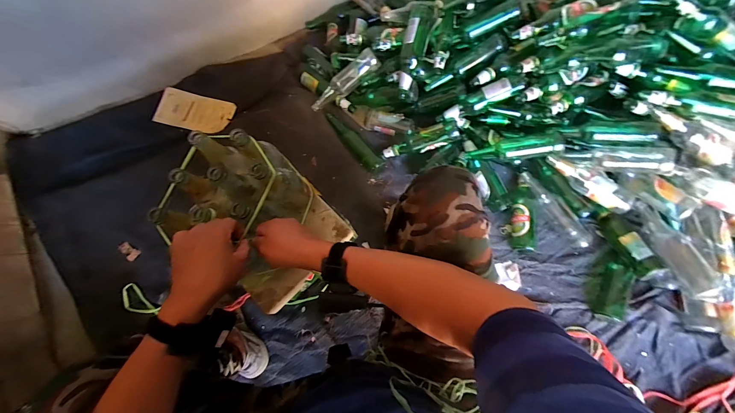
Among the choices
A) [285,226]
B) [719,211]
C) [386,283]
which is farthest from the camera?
[719,211]

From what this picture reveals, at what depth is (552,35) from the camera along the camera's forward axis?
0.825 meters

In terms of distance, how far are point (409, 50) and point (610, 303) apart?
895mm

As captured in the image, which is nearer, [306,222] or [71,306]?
[306,222]

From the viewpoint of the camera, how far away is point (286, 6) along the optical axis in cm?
118.0

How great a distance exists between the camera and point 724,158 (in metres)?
0.808

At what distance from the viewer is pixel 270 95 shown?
1.091 m

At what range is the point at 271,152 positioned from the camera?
1.995 feet

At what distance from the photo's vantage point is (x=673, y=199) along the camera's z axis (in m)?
0.780

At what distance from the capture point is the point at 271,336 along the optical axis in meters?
0.884

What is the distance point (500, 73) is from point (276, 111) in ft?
2.359

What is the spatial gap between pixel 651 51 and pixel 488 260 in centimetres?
82.0

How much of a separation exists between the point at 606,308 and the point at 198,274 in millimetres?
982

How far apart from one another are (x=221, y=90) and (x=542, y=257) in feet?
3.813

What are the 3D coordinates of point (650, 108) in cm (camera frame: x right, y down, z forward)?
(73.3, -25.4, 81.2)

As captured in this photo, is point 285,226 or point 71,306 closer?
point 285,226

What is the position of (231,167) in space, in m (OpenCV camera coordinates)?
(-0.275, -0.080, 0.634)

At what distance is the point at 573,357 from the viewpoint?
0.241 m

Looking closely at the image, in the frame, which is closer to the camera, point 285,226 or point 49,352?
point 285,226

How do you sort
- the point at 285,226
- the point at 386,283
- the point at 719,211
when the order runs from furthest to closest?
the point at 719,211, the point at 285,226, the point at 386,283

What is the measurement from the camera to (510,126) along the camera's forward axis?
996 mm

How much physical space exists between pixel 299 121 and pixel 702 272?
1184mm

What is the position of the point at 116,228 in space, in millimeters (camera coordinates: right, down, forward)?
(-738, 63, 920)
